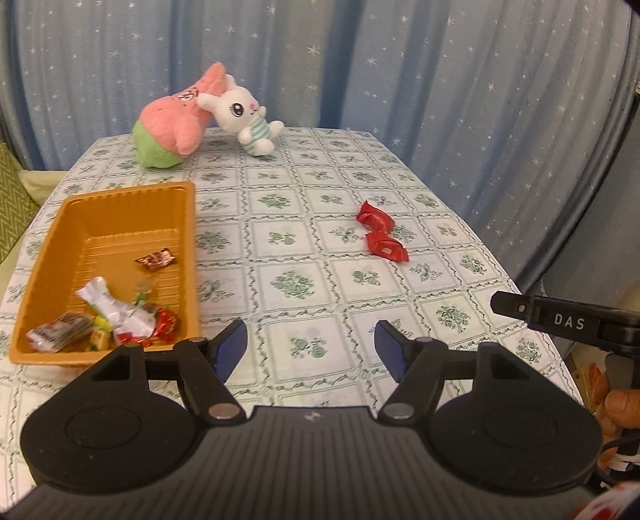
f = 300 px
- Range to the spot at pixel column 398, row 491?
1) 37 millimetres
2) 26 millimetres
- 1
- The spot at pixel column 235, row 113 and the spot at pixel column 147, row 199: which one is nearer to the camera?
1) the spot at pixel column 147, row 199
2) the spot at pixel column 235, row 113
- 1
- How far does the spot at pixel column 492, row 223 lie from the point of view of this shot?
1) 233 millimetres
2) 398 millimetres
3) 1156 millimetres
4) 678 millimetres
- 3
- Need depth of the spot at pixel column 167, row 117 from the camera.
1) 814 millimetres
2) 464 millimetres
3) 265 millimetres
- 2
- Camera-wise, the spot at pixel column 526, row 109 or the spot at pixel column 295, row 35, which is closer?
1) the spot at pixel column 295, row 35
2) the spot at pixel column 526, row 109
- 1
